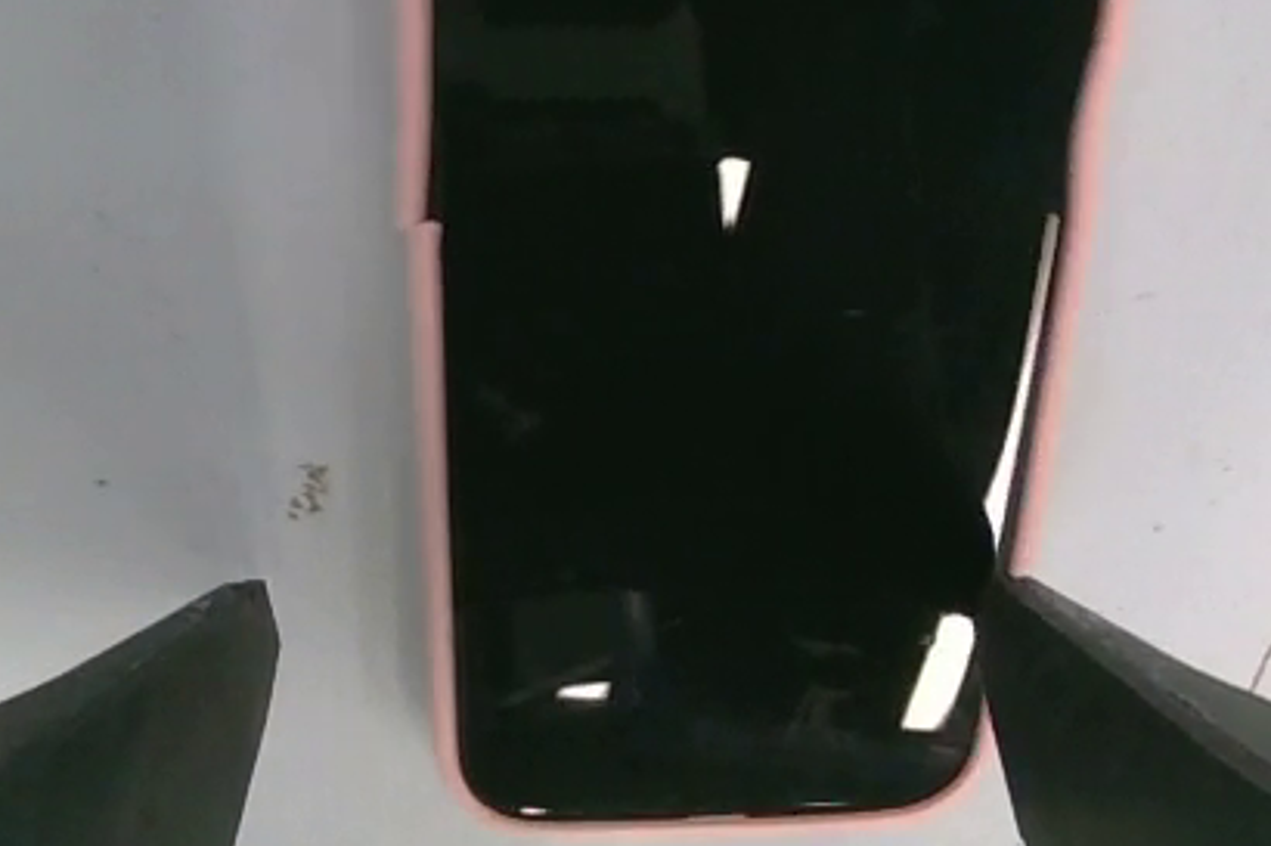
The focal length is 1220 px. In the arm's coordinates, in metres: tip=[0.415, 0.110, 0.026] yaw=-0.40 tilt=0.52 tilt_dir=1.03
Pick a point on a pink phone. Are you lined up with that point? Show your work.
Pink phone: at (745, 38)
Spot straight below the gripper: (627, 609)
Gap right in the picture: about 0.013 m
Gap up in the picture: about 0.066 m
Picture right, in the arm's axes = (cos(yaw), sin(yaw)) = (cos(-0.40), sin(-0.40)) = (0.921, -0.389)
Picture up, in the arm's axes = (-sin(yaw), cos(yaw)) = (0.389, 0.921)
Move = gap right * picture right + gap up * picture up = 0.013 * (0.921, -0.389) + 0.066 * (0.389, 0.921) = (0.038, 0.056) m
Target = tip + move = (0.415, 0.110) + (0.038, 0.056) = (0.453, 0.166) m
Length of the move = sqrt(0.038^2 + 0.056^2) = 0.068 m
Lined up (within 0.02 m)? 0.068 >= 0.02, so no
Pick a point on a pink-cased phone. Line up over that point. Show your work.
Pink-cased phone: at (1036, 426)
Spot straight below the gripper: (627, 609)
Gap right in the picture: about 0.053 m
Gap up in the picture: about 0.019 m
Picture right, in the arm's axes = (cos(yaw), sin(yaw)) = (cos(-0.40), sin(-0.40)) = (0.921, -0.389)
Picture up, in the arm's axes = (-sin(yaw), cos(yaw)) = (0.389, 0.921)
Move = gap right * picture right + gap up * picture up = 0.053 * (0.921, -0.389) + 0.019 * (0.389, 0.921) = (0.056, -0.003) m
Target = tip + move = (0.415, 0.110) + (0.056, -0.003) = (0.471, 0.107) m
Length of the move = sqrt(0.056^2 + (-0.003)^2) = 0.056 m
Lined up before the move (within 0.02 m)? 0.056 >= 0.02, so no
